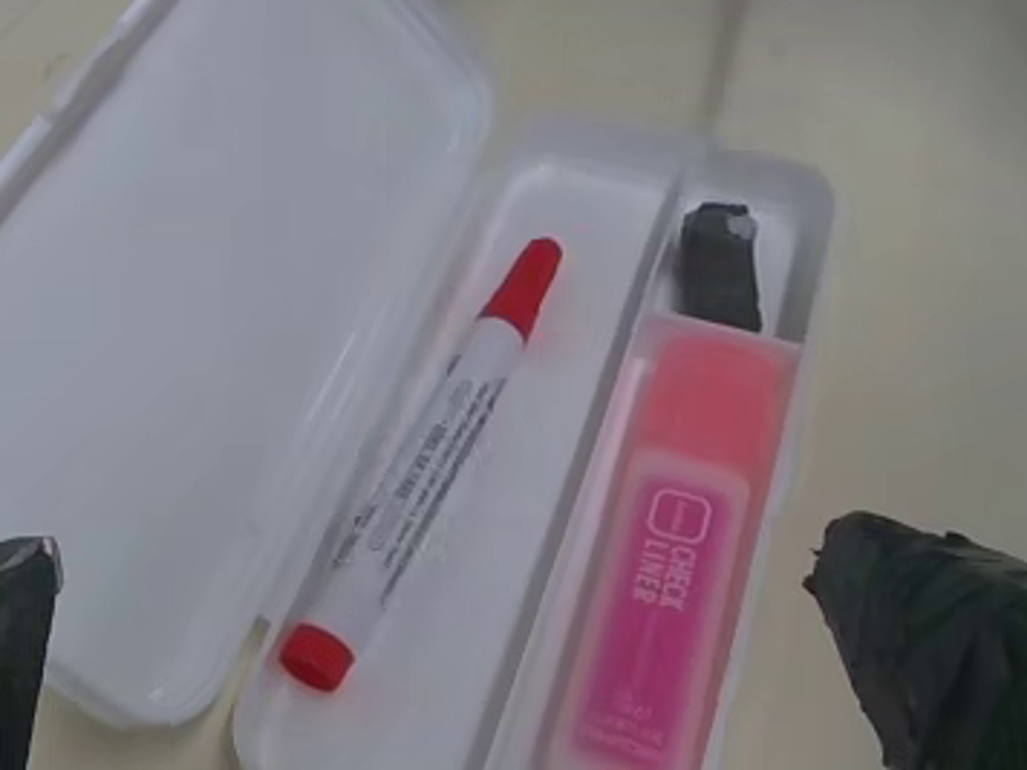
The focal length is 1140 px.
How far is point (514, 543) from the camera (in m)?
0.246
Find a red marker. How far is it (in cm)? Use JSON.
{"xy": [390, 526], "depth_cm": 23.8}
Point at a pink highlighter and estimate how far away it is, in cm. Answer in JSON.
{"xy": [627, 742], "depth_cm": 21.2}
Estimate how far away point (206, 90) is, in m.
0.232
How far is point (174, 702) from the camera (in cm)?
20.9
